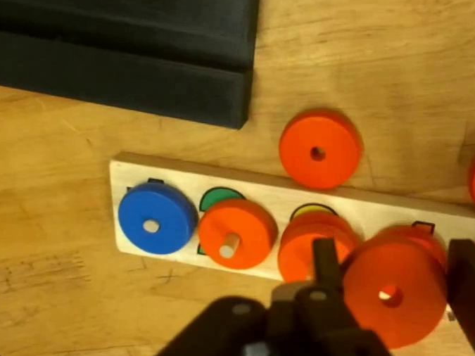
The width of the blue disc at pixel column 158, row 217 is 3.8 centimeters.
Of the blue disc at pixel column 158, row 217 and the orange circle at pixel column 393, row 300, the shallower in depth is the orange circle.
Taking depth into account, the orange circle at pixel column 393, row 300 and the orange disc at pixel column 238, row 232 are 9.5 centimeters apart.
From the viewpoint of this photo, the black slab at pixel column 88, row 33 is 22.3 centimeters away.
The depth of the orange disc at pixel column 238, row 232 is 24.2 centimeters.
